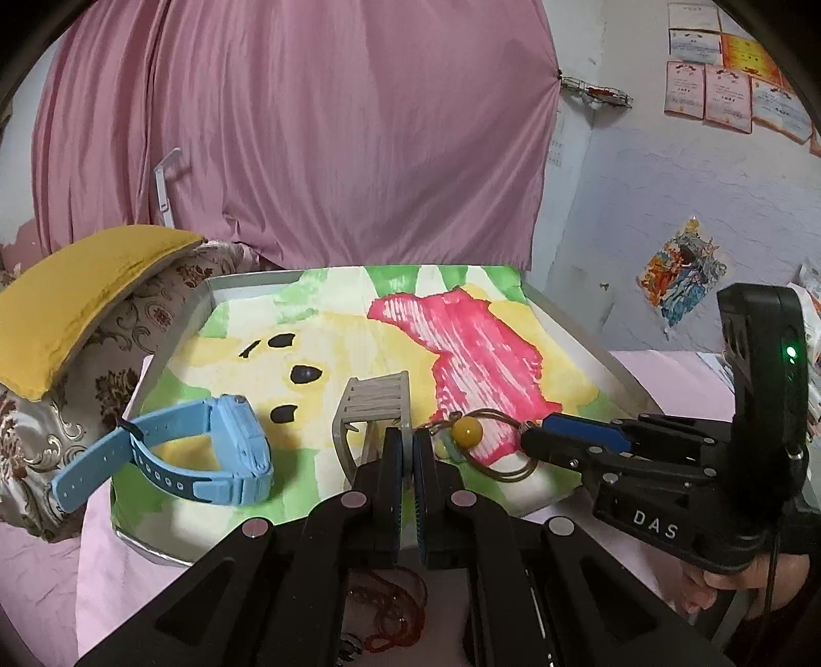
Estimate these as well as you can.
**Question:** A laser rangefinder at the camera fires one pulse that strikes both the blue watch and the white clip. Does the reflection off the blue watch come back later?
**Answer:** No

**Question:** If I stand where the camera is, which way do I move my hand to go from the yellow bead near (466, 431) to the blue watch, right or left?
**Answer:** Left

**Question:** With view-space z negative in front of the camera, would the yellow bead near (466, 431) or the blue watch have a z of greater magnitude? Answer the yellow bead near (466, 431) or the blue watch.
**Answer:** The yellow bead

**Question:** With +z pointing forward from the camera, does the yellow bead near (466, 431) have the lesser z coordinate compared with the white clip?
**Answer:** Yes

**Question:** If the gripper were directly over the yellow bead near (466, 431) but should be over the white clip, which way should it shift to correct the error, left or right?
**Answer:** Left

